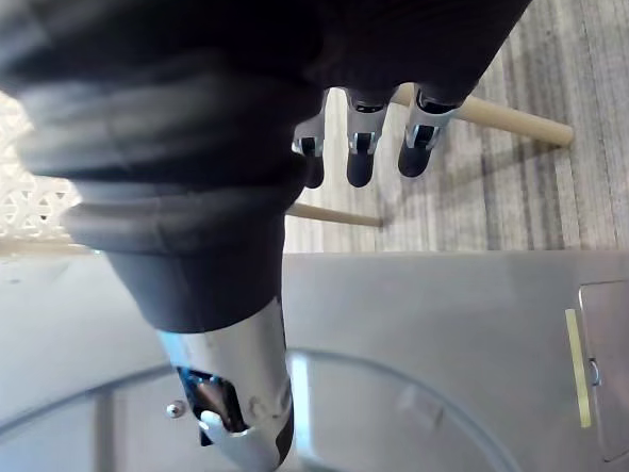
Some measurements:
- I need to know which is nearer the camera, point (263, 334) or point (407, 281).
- That would be point (263, 334).
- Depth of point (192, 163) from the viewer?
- 4.6 cm from the camera.
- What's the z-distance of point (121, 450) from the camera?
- Somewhere near 14.9 cm.
